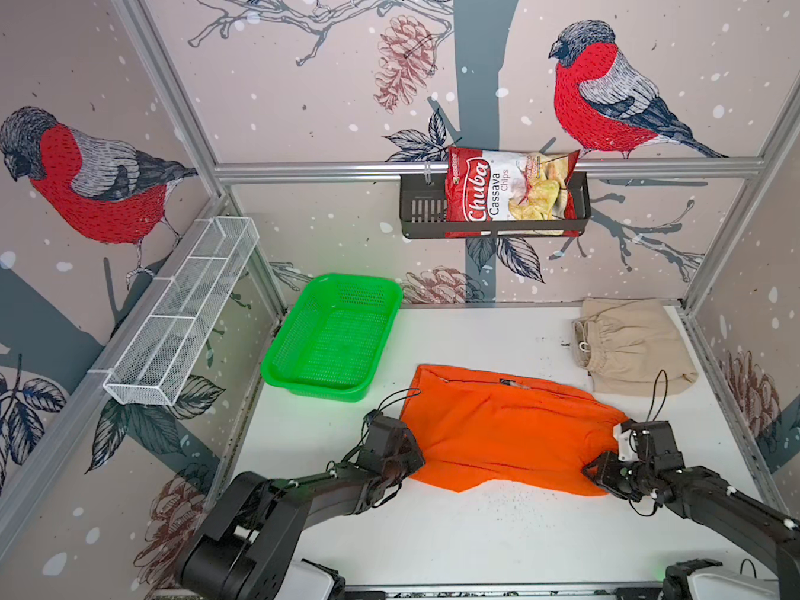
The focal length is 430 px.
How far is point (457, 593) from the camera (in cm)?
77.9
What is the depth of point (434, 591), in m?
0.780
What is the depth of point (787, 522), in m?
0.482
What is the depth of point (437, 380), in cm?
104.0
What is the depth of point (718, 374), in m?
1.138
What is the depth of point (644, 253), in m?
1.156
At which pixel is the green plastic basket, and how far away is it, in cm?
(333, 344), 115.0 cm
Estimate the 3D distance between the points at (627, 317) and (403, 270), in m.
0.626
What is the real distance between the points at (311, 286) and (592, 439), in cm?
83.1
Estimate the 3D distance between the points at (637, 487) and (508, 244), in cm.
66.8
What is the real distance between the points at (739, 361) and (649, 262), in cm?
33.6
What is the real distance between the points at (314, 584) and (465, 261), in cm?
82.9
